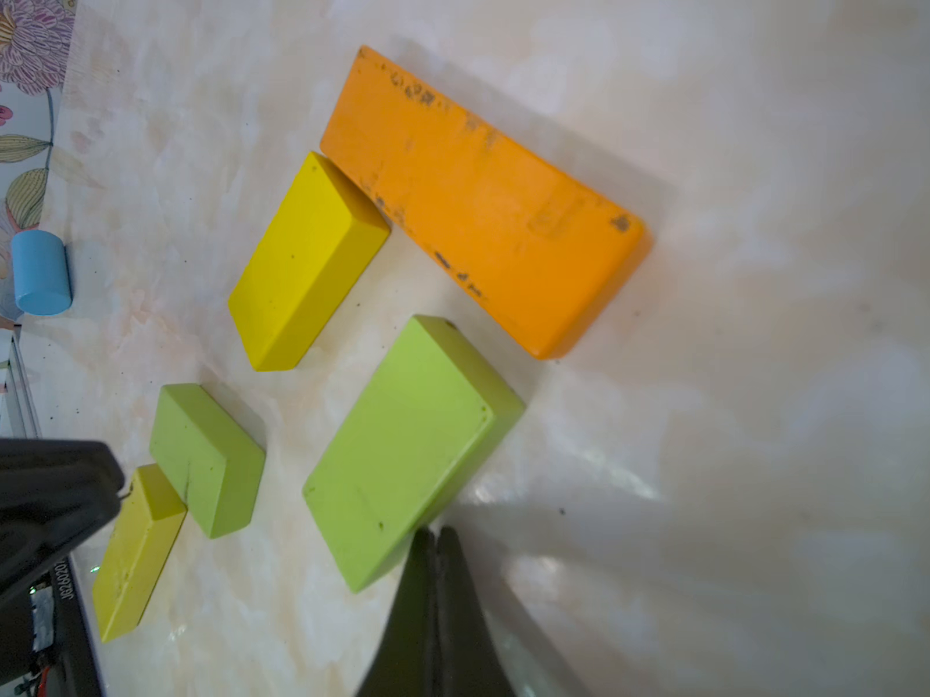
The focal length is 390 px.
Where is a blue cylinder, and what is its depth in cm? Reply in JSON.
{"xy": [40, 273], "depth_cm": 28.7}
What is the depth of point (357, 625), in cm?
11.5
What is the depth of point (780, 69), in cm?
6.5
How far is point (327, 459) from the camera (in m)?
0.098
